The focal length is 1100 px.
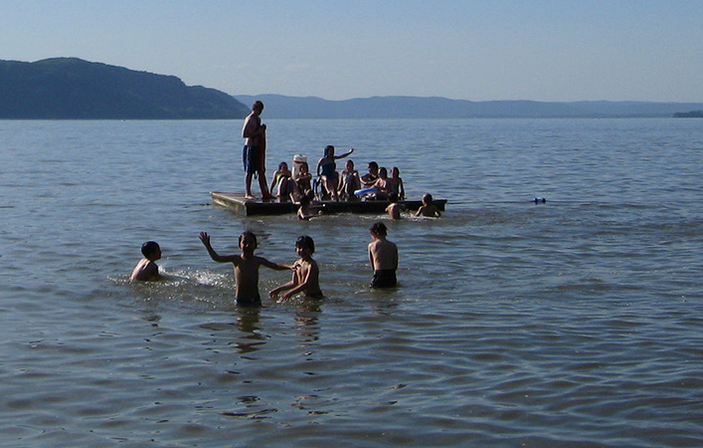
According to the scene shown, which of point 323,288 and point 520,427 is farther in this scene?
point 323,288

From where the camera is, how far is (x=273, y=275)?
20.0m

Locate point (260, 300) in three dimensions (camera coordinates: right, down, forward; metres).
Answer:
(-1.39, 1.14, 16.67)

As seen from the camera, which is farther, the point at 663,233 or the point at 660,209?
the point at 660,209

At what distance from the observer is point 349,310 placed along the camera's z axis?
1636 cm

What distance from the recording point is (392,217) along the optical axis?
30.7m

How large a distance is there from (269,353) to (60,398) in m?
2.98

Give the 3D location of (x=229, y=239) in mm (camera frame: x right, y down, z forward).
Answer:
(-2982, 374, 26721)

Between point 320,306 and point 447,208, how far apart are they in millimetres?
18484

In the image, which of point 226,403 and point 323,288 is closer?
point 226,403

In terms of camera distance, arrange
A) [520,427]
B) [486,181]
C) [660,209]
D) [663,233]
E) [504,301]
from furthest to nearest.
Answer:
[486,181], [660,209], [663,233], [504,301], [520,427]

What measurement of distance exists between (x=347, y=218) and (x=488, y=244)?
6418 millimetres

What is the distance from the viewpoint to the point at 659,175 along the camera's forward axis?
53576 millimetres

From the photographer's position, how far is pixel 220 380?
39.5 feet

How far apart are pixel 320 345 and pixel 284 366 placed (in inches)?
48.5

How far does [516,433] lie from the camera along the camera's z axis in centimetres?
1021

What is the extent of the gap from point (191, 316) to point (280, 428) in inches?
230

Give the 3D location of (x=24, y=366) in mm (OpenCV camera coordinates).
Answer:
(-3739, 1633, 12500)

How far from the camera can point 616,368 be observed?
12763 mm

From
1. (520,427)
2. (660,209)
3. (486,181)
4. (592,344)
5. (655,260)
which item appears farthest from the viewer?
(486,181)

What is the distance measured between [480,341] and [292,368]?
8.99ft

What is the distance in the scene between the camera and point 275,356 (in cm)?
1322

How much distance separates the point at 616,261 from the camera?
2251 cm
